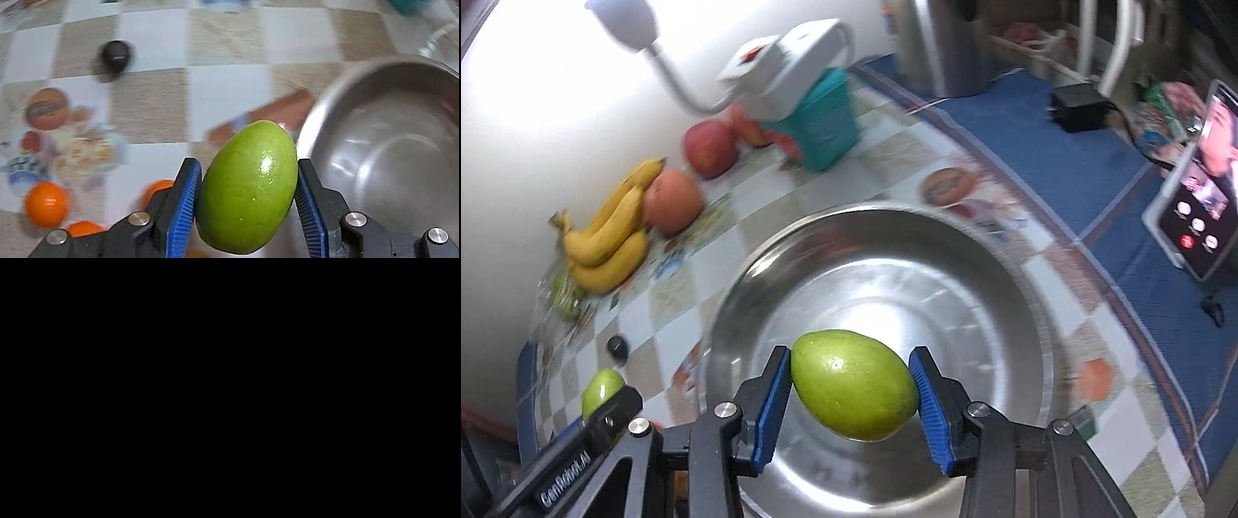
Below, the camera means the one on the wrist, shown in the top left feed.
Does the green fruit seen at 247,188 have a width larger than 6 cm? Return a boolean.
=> False
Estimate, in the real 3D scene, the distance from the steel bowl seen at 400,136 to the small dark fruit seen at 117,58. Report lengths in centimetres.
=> About 24.6 cm apart.
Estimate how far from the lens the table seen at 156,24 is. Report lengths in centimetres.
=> That's 24.4 cm.
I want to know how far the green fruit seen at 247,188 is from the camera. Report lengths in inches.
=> I'd say 3.6 in.
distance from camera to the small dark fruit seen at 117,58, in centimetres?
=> 20.7 cm, roughly.
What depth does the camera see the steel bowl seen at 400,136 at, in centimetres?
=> Approximately 21.8 cm.
